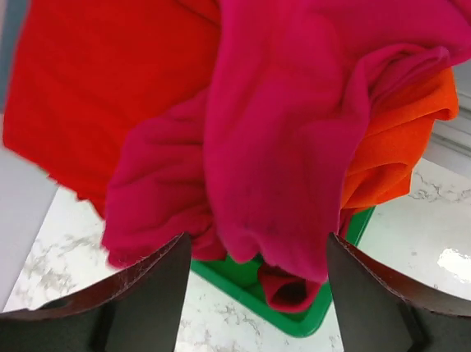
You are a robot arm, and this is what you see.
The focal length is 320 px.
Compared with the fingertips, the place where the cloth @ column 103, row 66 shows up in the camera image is higher.
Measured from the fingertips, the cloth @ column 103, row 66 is 18.6 centimeters away.
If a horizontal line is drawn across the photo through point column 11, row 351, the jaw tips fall above it.
